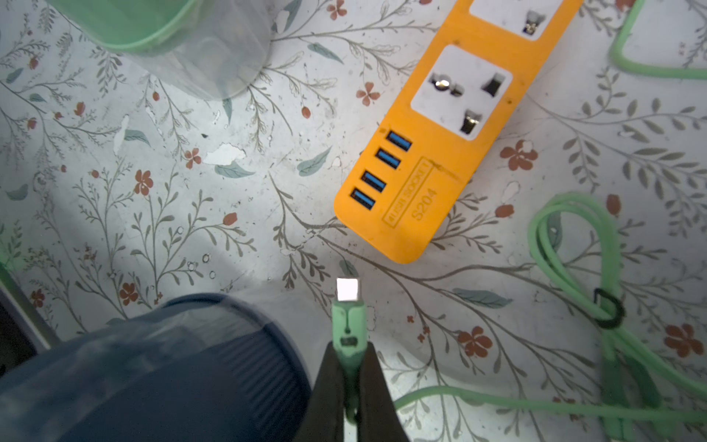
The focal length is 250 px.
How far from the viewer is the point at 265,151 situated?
0.555ft

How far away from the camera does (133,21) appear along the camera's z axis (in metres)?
0.109

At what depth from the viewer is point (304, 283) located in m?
0.154

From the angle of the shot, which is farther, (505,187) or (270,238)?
(270,238)

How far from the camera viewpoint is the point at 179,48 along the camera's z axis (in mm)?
127

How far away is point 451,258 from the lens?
138 millimetres

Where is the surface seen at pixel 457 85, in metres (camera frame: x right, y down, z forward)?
(0.051, -0.058, 0.117)

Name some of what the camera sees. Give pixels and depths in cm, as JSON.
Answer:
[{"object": "orange power strip", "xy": [450, 190], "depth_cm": 11.2}]

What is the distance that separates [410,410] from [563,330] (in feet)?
0.288

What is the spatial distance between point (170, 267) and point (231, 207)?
0.202ft

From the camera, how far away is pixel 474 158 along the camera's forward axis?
11.2 cm

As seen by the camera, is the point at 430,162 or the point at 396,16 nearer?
the point at 430,162

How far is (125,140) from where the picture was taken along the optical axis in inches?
7.77

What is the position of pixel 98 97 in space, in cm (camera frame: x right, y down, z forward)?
(-21.4, -9.4, 20.9)

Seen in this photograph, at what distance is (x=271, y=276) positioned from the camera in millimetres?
160

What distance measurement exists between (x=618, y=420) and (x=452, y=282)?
0.294 ft

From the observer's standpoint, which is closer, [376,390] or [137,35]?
[376,390]

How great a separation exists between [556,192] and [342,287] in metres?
0.125
